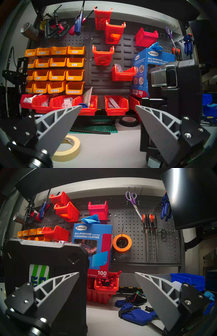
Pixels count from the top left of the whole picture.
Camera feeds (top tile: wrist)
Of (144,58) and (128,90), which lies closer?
(144,58)

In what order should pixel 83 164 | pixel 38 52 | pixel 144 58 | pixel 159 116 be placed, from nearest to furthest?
pixel 159 116, pixel 83 164, pixel 144 58, pixel 38 52

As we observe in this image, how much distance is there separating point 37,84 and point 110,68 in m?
0.47

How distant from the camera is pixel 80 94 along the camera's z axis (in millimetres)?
466

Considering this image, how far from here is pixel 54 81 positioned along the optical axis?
0.47m

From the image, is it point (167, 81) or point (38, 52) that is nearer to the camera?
point (167, 81)

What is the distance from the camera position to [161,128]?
0.206 ft

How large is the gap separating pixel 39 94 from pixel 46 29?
0.38m

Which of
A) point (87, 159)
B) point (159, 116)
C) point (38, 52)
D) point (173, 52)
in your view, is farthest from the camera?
point (173, 52)

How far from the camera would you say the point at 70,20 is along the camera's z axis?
1.767 feet

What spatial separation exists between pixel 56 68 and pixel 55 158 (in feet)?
1.51

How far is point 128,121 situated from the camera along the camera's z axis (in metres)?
0.44

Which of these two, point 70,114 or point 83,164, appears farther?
point 83,164

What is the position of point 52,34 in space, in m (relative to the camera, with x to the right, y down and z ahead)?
(-0.304, -0.274, 0.388)

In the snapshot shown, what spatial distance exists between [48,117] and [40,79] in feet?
1.68

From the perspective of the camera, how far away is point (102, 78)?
1.775 ft

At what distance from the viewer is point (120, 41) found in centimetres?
56.0

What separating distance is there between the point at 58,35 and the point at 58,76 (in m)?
0.23

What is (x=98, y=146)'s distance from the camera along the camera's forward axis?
26.7 centimetres

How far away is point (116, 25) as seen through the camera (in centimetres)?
39.8

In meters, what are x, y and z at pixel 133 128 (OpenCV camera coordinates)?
(0.131, 0.224, 0.403)

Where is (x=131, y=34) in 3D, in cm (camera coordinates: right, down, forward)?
(17.1, -36.5, 56.9)

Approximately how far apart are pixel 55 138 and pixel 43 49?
0.60 metres
